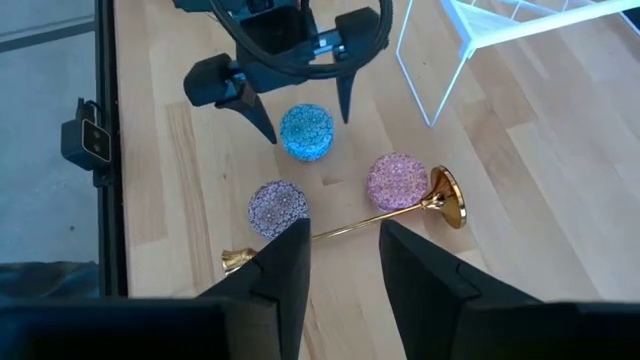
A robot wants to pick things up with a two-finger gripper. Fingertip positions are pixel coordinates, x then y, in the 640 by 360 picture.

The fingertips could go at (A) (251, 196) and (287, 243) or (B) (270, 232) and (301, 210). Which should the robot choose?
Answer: A

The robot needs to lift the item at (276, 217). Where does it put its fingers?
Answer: [[247, 231], [311, 193]]

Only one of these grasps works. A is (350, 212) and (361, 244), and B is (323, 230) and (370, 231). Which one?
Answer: A

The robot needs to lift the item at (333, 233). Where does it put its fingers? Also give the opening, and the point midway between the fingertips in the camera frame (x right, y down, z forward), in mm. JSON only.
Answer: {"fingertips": [[344, 218], [351, 242]], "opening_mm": 27, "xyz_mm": [32, 57, 357]}

